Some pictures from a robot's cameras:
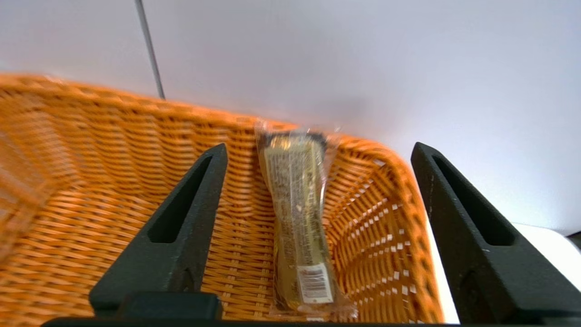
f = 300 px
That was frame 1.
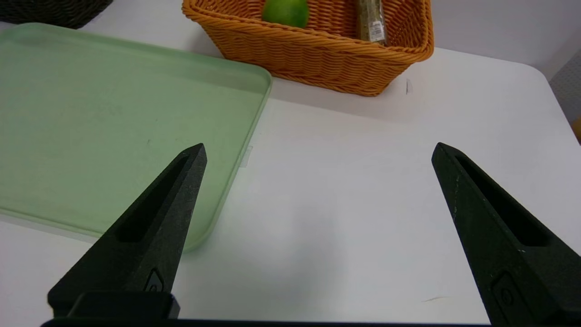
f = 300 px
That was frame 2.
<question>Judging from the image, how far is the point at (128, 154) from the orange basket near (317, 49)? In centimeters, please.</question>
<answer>23.7 cm</answer>
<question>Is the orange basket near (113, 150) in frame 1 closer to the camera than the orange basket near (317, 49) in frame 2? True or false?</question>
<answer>true</answer>
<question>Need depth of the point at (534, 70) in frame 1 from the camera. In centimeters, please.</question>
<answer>16.8 cm</answer>
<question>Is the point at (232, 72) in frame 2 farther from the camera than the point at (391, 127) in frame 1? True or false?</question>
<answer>true</answer>
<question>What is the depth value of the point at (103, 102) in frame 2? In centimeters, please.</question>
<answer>35.3 cm</answer>
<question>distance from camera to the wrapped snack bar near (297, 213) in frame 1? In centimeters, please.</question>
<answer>18.3 cm</answer>
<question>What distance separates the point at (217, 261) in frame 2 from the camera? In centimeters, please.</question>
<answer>24.9 cm</answer>
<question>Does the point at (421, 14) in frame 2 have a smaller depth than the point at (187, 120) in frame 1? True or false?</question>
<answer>false</answer>
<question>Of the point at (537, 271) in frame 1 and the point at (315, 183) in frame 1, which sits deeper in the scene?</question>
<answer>the point at (315, 183) in frame 1</answer>
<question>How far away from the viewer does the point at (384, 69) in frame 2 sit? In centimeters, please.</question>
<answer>34.3 cm</answer>
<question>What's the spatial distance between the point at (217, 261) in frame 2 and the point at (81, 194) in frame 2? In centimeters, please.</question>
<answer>14.9 cm</answer>
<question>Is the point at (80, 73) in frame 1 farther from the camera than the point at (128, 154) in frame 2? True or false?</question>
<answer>false</answer>
